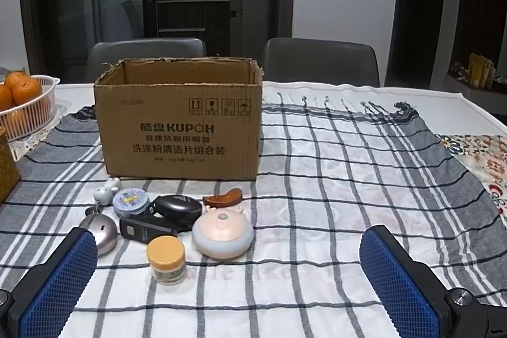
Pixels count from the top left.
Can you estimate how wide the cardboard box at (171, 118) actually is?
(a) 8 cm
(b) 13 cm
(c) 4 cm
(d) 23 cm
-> (d)
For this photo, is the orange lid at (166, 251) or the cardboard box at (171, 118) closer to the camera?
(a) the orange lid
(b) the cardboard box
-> (a)
